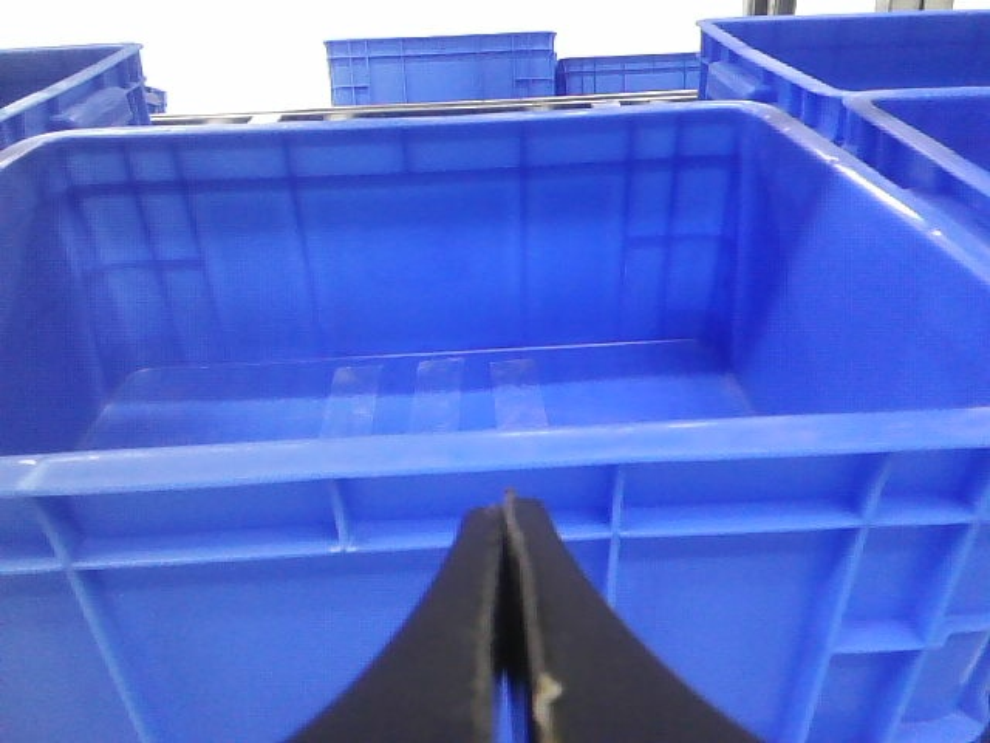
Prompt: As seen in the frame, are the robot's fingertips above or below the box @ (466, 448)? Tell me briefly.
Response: The robot's fingertips appear below the box @ (466, 448) in the frame.

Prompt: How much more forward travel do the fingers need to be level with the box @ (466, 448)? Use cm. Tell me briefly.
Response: I'd say 6.0cm.

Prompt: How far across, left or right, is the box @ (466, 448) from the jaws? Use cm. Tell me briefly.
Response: It's 0.9cm left.

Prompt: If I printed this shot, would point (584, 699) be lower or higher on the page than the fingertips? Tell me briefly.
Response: In the shot, point (584, 699) appears lower than the fingertips.

